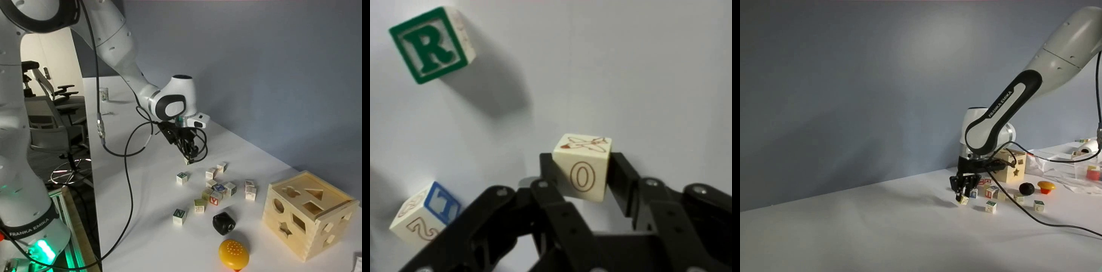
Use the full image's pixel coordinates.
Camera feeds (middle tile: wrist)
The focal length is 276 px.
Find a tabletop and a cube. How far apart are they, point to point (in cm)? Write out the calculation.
Tabletop: at (665, 94), depth ~ 19.4 cm
Cube: at (584, 180), depth ~ 16.2 cm
Gap in the image plane ~ 8.4 cm
Depth gap = 19.4 - 16.2 = 3.2 cm
Straight-line distance = sqrt(gap in the image plane**2 + depth gap**2) = sqrt(8.4**2 + 3.2**2) = 9.0 cm
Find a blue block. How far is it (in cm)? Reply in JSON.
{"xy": [424, 213], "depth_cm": 18.3}
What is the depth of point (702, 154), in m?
0.216
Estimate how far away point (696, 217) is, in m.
0.116
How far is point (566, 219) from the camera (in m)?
0.095
